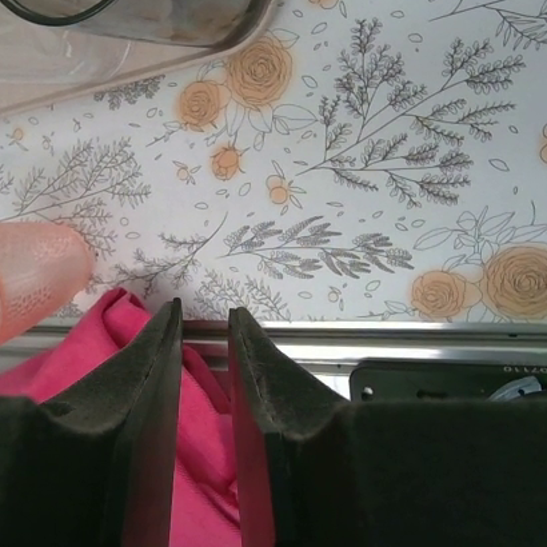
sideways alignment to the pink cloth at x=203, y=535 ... Left 0.3 cm
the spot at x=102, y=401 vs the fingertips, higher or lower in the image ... Lower
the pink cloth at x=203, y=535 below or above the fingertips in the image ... Below
